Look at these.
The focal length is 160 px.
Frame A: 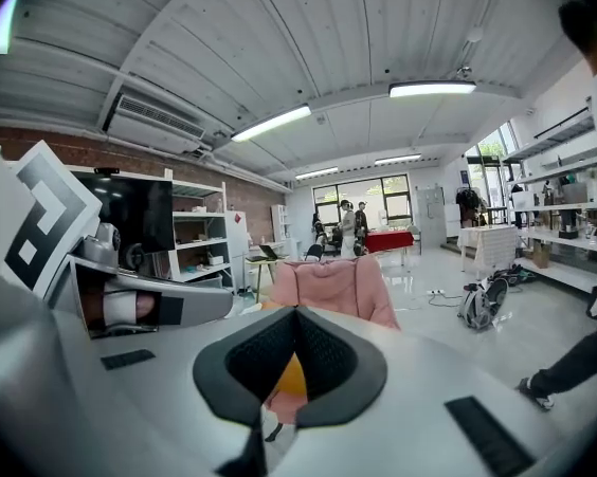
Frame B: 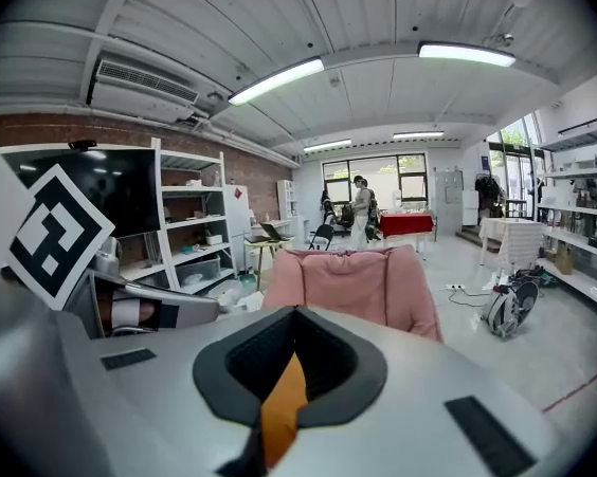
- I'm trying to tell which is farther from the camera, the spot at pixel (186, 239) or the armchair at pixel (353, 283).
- Farther: the spot at pixel (186, 239)
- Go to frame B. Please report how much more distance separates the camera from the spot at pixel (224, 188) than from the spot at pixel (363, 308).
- The spot at pixel (224, 188) is farther by 1.53 m.
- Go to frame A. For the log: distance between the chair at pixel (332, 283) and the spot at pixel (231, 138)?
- It comes to 2.30 m.
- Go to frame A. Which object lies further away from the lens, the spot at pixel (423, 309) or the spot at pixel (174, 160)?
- It would be the spot at pixel (174, 160).
